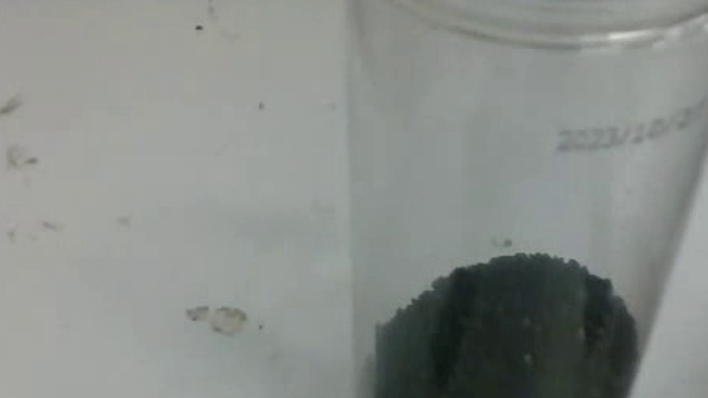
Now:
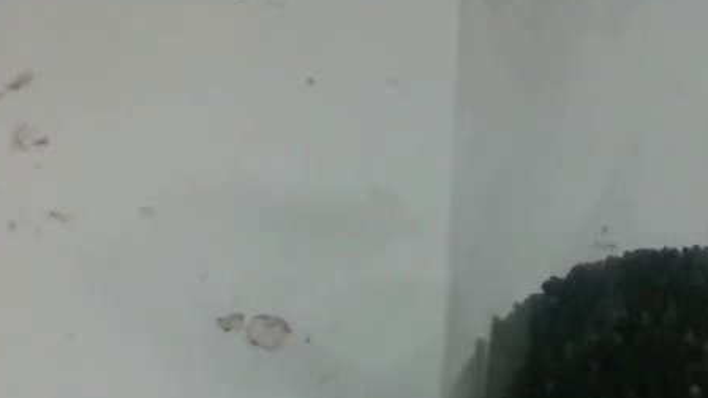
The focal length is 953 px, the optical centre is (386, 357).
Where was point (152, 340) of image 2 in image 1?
[133, 329]
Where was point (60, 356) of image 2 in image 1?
[58, 343]
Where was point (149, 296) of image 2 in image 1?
[129, 293]
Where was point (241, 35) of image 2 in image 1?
[200, 63]
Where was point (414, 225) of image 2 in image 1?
[348, 231]
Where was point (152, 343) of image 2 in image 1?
[133, 332]
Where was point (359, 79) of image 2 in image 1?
[303, 103]
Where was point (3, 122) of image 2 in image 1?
out of view
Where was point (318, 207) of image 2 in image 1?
[268, 216]
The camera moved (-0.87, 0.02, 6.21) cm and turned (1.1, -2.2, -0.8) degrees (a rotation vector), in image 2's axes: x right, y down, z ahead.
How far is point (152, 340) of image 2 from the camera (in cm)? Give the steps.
Match in image 1: (133, 329)
Lens distortion: small
Corrected for the turn = (133, 329) rotated by (-1.1, 2.2, 0.8) degrees = (172, 344)
Parallax in x = 172 - 152 = 20 px
Pixels from centre = 172 - 386 = -214 px
Depth = (focal length * move right - pixels from centre * move ahead) / parallax = (953 * (-0.87) - (-214) * 6.21) / 20 = (-829.11 - (-1328.94)) / 20 = 499.83 / 20 = 25.0 cm
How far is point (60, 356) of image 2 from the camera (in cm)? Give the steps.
Match in image 1: (58, 343)
Lens distortion: small
Corrected for the turn = (58, 343) rotated by (-1.1, 2.2, 0.8) degrees = (99, 357)
Parallax in x = 99 - 60 = 39 px
Pixels from centre = 99 - 386 = -287 px
Depth = (focal length * move right - pixels from centre * move ahead) / parallax = (953 * (-0.87) - (-287) * 6.21) / 39 = (-829.11 - (-1782.27)) / 39 = 953.16 / 39 = 24.4 cm
